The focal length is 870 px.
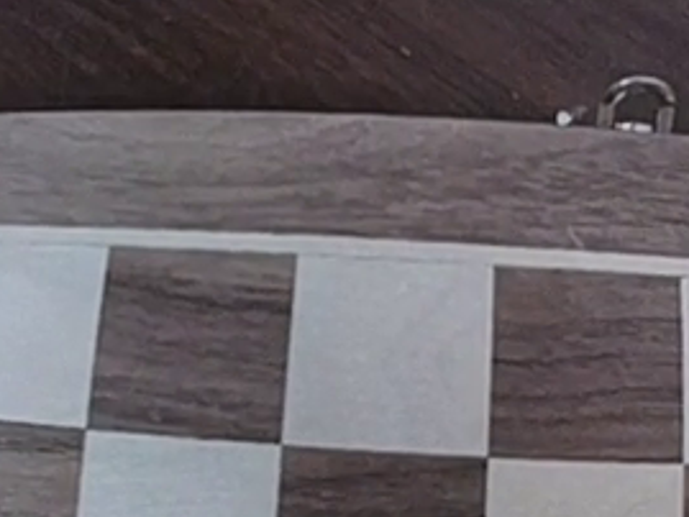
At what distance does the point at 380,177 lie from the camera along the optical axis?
139 mm

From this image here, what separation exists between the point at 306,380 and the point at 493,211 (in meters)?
0.04

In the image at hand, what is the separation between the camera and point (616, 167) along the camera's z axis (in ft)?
0.46

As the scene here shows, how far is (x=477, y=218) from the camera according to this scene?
5.38 inches

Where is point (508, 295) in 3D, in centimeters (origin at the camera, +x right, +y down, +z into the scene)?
(2.5, 0.6, 13.2)

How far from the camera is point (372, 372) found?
12.9 cm

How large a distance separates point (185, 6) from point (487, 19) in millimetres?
64

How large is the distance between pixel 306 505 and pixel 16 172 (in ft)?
0.24

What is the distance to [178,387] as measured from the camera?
129 mm

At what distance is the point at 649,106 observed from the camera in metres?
0.17

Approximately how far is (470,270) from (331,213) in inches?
0.92

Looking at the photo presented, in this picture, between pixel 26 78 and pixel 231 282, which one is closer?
pixel 231 282

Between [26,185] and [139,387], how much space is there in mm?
42

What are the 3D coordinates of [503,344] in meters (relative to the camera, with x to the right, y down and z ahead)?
(0.024, 0.013, 0.130)

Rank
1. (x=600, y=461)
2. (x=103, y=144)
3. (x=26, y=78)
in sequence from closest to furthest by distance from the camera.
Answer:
(x=600, y=461) < (x=103, y=144) < (x=26, y=78)

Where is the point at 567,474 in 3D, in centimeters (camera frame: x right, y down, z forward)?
(3.3, 3.2, 12.3)

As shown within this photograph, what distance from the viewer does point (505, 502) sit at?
122mm

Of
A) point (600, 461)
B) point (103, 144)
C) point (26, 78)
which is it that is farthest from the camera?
point (26, 78)

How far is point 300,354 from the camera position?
13.0 centimetres

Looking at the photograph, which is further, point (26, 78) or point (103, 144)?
point (26, 78)

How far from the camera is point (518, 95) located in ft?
0.56

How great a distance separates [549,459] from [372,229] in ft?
0.15
